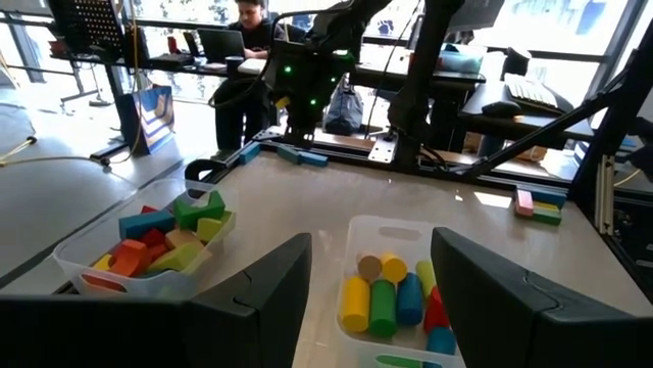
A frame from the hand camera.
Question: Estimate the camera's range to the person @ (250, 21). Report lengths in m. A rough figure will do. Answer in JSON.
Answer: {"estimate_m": 2.47}

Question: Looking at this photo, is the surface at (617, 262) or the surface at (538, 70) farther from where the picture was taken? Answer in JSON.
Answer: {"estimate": "surface at (538, 70)"}

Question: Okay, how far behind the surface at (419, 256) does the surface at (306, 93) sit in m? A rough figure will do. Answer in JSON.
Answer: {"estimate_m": 0.13}

